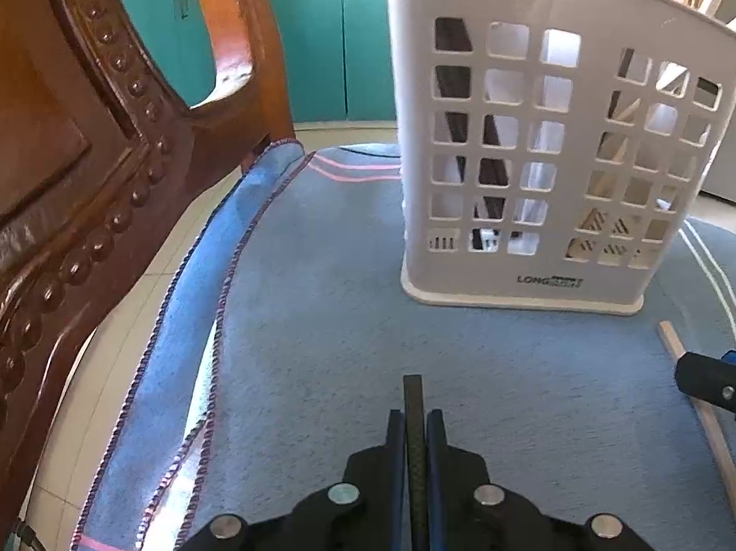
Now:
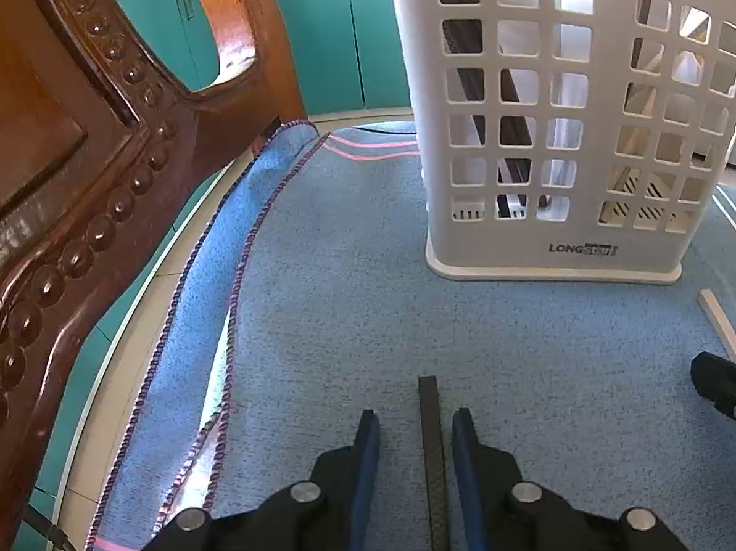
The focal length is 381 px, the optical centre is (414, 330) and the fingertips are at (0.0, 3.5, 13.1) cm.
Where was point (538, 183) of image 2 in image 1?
[510, 220]
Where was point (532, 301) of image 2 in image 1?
[498, 327]
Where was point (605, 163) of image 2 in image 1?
[575, 204]
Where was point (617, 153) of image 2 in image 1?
[587, 196]
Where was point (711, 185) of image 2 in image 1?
[677, 224]
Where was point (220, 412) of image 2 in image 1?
[205, 419]
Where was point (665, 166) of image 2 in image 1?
[632, 208]
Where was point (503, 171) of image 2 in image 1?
[480, 207]
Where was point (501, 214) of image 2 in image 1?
[474, 247]
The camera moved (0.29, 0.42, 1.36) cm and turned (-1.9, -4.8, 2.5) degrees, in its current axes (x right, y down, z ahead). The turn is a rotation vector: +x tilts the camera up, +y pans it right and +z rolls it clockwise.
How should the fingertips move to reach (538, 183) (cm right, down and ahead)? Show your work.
In image 1: (510, 220)
Lens distortion: too large to triangulate
Estimated depth ≈ 15.0 cm
Right of the camera ≈ 5.4 cm
Down from the camera ≈ -6.4 cm
Offset = (right, down, depth) − fingertips = (5.4, -6.4, 15.0) − (0.0, 3.5, 13.1) = (5.4, -9.9, 1.9) cm
Would the fingertips close on that exact spot? no
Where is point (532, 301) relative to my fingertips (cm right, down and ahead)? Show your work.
In image 1: (498, 327)
Lens distortion: small
Without the rotation = (498, 327) rotated by (1.9, 4.8, -2.5) degrees = (532, 310)
Shift in y = 310 − 301 = 9 px, too small to triangulate
Estimated depth ≈ 17.5 cm
Right of the camera ≈ 5.6 cm
Down from the camera ≈ -1.4 cm
Offset = (right, down, depth) − fingertips = (5.6, -1.4, 17.5) − (0.0, 3.5, 13.1) = (5.6, -4.9, 4.4) cm
Would the fingertips close on that exact spot? no
